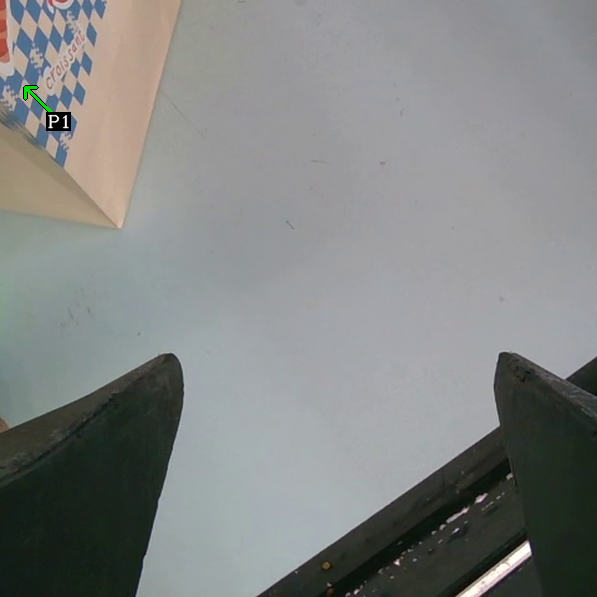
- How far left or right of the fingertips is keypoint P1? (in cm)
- 17.4 centimetres to the left
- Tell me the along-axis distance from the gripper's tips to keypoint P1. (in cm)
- 19.7 centimetres
